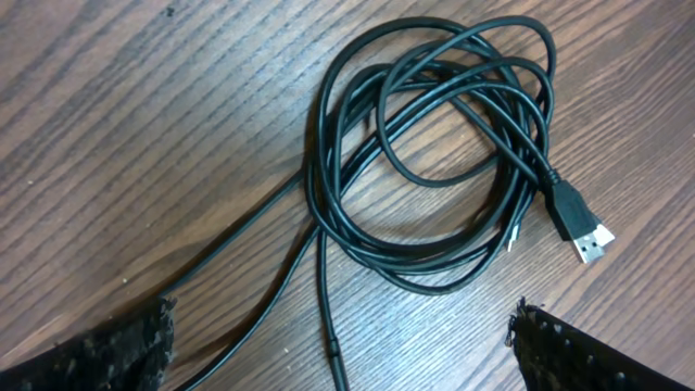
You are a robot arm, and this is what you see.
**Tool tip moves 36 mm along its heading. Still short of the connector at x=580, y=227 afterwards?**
yes

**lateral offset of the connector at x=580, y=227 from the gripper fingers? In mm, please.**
right 114 mm

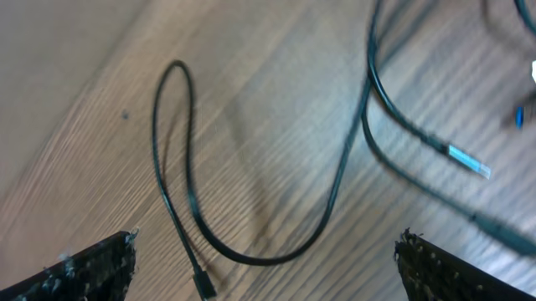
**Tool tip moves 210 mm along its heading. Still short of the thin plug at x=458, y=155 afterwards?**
no

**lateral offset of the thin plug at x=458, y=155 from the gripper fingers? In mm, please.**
right 129 mm

